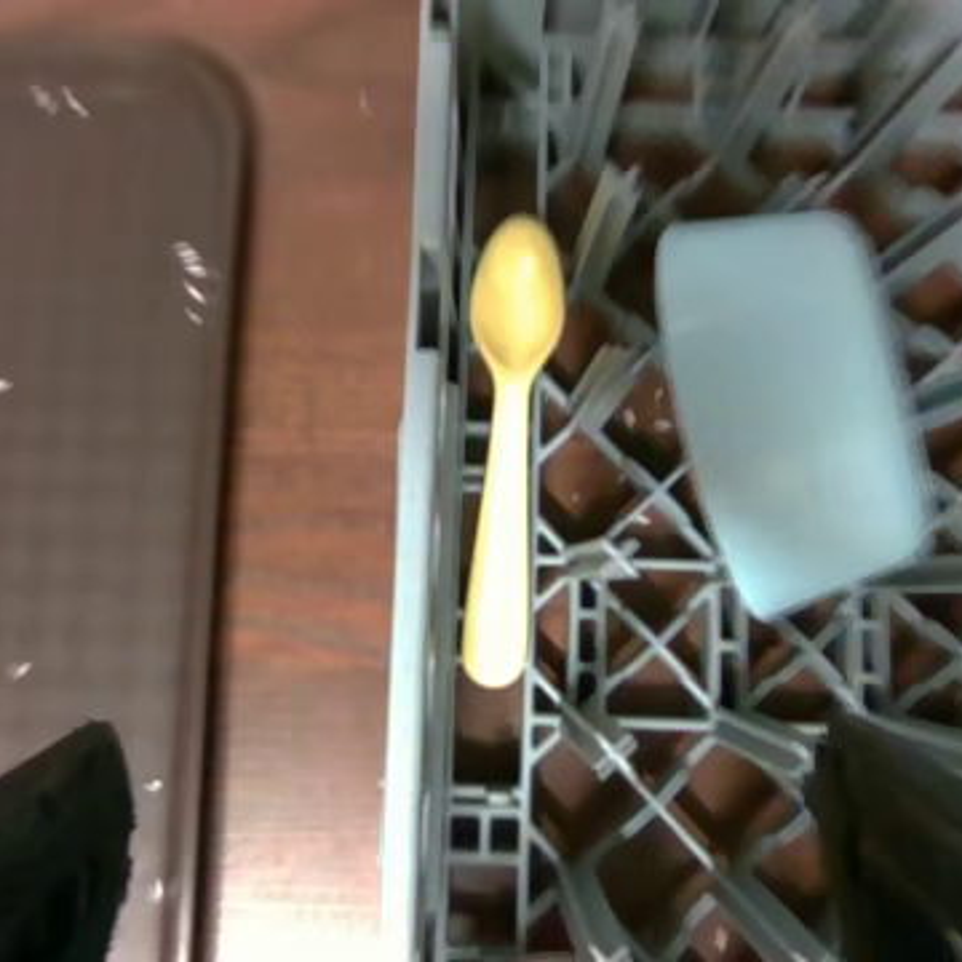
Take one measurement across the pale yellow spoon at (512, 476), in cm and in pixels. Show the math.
Actual size ≈ 16.0 cm
Edge pixels: (508, 683), (519, 218)
Size in the image = √((519 - 508)² + (683 - 218)²) = 465 px
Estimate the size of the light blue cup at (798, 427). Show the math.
Actual size ≈ 10.2 cm
Edge pixels: (746, 216), (839, 590)
Size in the image = √((839 - 746)² + (590 - 216)²) = 385 px
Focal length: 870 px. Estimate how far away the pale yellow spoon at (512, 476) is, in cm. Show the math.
Depth = focal length × actual size / size in the image = 870 × 16.0 / 465 = 29.9 cm
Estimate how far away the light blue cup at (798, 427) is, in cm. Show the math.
Depth = focal length × actual size / size in the image = 870 × 10.2 / 385 = 23.0 cm
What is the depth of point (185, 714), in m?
0.315
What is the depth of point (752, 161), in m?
0.337
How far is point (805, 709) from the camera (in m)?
0.308
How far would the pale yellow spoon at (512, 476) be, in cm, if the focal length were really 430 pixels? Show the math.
Depth = focal length × actual size / size in the image = 430 × 16.0 / 465 = 14.8 cm
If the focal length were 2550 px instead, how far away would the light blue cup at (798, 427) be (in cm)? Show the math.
Depth = focal length × actual size / size in the image = 2550 × 10.2 / 385 = 67.6 cm
